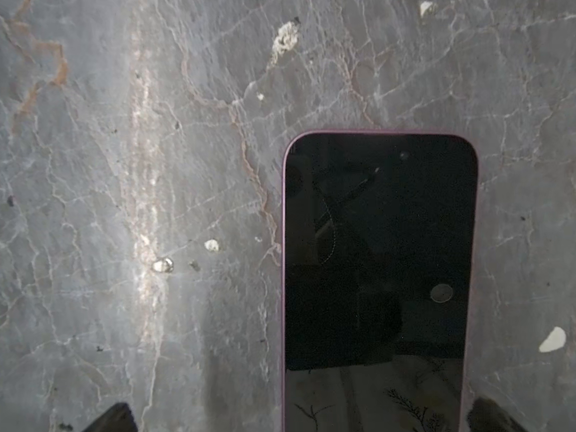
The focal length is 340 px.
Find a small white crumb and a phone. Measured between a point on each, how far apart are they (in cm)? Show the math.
Small white crumb: pixel (555, 338), depth ≈ 14.3 cm
Phone: pixel (379, 191), depth ≈ 12.8 cm
Offset across the image ≈ 9.6 cm
Depth offset = 14.3 − 12.8 = 1.5 cm
Total distance = √(offset across the image² + depth offset²) = √(9.6² + 1.5²) = 9.7 cm
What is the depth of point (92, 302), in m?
0.128
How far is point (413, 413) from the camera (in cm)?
14.0
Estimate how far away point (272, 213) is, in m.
0.129
